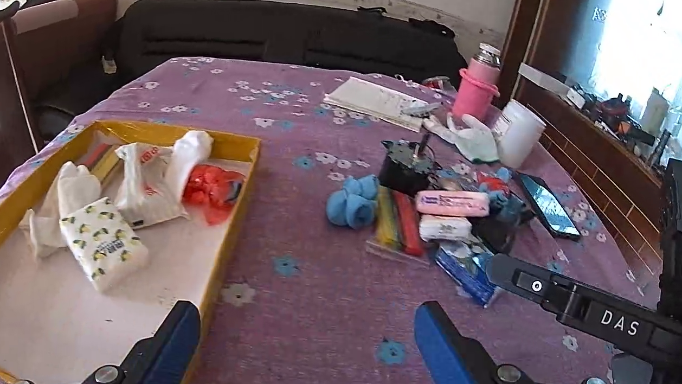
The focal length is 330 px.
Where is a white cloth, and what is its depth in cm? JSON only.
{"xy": [62, 202], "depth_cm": 25.2}
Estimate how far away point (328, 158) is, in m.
0.428
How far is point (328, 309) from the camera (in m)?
0.256
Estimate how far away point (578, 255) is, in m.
0.366
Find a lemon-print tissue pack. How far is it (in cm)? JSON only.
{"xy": [103, 244], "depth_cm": 22.8}
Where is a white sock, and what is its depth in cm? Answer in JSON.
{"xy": [187, 153], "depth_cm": 32.6}
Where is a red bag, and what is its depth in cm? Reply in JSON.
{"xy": [212, 192], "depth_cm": 31.0}
